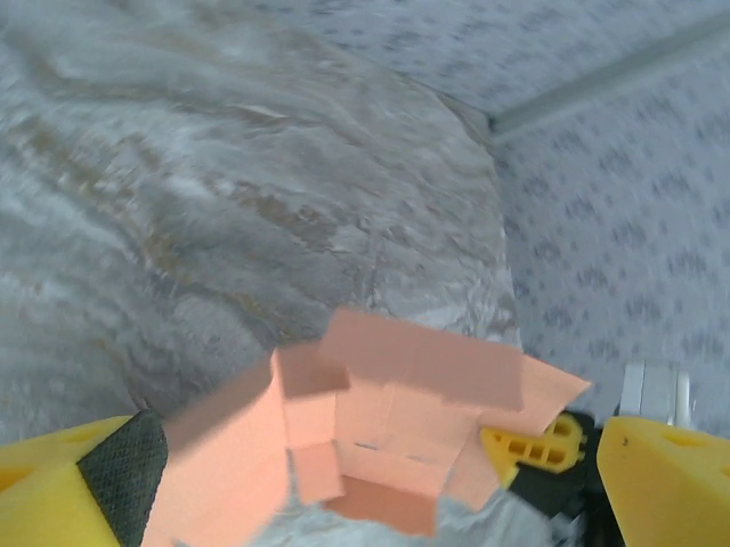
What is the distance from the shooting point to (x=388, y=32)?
1.757 ft

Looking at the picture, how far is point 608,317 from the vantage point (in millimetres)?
695

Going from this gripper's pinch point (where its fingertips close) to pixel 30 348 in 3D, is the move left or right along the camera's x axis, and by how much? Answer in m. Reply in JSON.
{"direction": "left", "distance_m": 0.217}

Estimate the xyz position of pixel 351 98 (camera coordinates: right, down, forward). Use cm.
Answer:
(-2.2, -20.8, 52.9)

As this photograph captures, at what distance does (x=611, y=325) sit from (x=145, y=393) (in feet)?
2.145

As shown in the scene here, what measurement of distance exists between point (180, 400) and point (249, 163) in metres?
0.216

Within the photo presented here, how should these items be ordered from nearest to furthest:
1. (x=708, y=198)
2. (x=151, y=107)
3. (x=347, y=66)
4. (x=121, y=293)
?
(x=121, y=293), (x=151, y=107), (x=347, y=66), (x=708, y=198)

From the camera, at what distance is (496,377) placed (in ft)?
0.779

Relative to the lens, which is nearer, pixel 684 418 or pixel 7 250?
pixel 684 418

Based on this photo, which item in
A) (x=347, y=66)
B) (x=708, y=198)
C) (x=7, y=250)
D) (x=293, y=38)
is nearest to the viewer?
(x=7, y=250)

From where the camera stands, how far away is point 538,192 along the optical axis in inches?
30.61

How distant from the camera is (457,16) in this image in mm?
524

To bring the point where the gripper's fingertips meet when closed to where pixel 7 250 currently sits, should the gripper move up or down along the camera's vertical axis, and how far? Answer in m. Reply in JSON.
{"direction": "up", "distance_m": 0.050}

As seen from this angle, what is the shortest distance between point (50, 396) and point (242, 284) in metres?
0.158

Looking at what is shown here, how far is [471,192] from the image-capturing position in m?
0.685

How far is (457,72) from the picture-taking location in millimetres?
647

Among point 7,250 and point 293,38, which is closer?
point 7,250

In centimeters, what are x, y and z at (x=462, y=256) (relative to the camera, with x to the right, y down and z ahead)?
(13.1, -2.5, 63.8)

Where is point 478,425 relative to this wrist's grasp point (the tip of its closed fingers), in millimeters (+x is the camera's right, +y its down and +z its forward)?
(72, 68, 210)

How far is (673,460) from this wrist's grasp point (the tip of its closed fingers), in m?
0.052

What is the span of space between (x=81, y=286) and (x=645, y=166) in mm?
724

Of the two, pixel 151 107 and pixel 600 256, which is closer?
pixel 151 107

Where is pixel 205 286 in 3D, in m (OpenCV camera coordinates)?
(-0.136, 0.010, 0.368)

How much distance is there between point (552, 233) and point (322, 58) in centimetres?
47.8

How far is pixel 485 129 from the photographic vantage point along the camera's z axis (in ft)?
2.467

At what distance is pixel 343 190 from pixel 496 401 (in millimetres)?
323

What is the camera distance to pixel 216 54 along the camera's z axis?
1.344ft
